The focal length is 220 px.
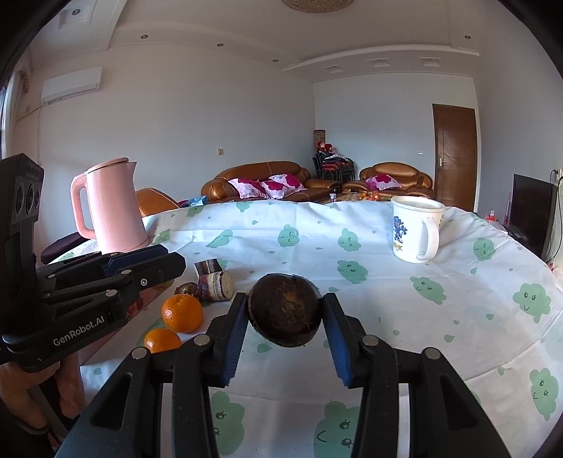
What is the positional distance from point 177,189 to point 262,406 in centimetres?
280.5

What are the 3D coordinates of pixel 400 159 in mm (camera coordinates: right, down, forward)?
(2211, -1592, 3472)

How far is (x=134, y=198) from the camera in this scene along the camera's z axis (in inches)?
16.72

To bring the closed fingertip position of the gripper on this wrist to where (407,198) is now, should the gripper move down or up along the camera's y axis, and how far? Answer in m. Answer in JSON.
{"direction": "up", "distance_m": 0.119}

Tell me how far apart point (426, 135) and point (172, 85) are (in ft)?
13.751

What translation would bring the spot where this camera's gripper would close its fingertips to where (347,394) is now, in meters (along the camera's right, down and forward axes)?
(0.048, 0.081, 0.004)

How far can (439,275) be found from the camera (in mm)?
265

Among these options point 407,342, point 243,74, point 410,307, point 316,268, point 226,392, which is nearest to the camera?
point 226,392

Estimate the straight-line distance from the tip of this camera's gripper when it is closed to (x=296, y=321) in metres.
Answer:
0.028

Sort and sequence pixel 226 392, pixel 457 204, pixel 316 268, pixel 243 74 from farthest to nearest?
pixel 457 204
pixel 243 74
pixel 316 268
pixel 226 392

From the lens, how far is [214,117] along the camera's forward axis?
2600mm

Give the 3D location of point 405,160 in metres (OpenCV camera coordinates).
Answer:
(2.291, -1.556, 3.419)

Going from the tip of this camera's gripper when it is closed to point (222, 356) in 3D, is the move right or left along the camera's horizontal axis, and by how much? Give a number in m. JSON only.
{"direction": "left", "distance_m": 0.024}

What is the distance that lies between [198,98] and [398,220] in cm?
310.6

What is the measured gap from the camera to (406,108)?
118.49 inches

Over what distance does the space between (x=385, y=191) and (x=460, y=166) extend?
1.805m

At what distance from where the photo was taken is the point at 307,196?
292.3cm

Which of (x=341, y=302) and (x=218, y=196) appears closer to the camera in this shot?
(x=341, y=302)

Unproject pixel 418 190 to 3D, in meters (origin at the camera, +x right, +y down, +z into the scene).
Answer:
(2.101, -0.815, 2.831)

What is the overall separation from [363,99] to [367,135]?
0.803 m

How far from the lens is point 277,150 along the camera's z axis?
362.4 cm

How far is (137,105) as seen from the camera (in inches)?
68.30

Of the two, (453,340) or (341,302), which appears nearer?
(453,340)

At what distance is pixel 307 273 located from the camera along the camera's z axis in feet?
1.025

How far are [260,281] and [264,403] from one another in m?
0.101

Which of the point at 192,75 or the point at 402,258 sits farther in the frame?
the point at 192,75

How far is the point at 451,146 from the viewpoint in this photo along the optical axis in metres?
2.745
